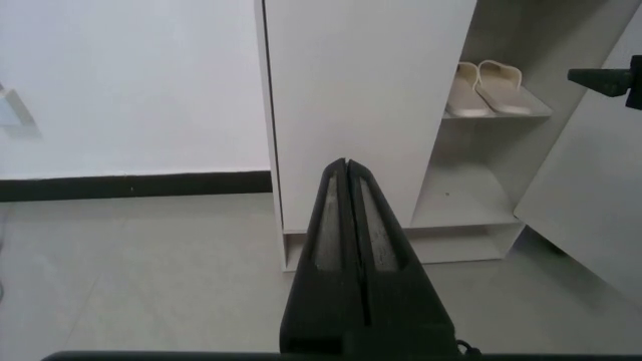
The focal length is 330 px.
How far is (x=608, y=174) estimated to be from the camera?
1.250ft

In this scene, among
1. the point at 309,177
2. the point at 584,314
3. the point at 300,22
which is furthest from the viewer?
the point at 584,314

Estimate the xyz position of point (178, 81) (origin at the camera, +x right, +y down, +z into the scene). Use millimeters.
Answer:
(-225, -163, 528)

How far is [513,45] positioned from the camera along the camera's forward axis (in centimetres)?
51.2

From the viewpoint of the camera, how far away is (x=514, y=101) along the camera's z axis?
44.8 cm

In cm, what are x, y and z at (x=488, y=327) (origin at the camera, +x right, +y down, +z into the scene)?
(26.6, 22.6, 50.4)

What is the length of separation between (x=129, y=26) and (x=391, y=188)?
440 mm

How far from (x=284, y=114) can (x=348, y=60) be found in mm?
86

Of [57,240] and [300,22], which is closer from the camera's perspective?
[300,22]

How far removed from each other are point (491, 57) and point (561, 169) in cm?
22.2

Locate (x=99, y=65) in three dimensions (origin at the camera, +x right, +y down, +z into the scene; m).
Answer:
(-0.337, -0.181, 0.504)

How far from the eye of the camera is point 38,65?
49.8 cm

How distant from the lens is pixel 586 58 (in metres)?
0.383

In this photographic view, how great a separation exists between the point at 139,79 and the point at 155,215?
0.255 metres

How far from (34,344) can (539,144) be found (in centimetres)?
78.1

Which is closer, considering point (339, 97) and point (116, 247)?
point (339, 97)

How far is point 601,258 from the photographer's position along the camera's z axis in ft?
1.375

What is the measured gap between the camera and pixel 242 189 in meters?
0.666

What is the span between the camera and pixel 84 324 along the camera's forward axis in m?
0.490

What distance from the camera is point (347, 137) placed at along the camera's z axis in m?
0.376

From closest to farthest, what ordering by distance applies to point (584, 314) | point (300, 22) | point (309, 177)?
point (300, 22)
point (309, 177)
point (584, 314)

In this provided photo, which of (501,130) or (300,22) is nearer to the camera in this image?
(300,22)

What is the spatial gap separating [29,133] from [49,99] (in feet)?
0.282
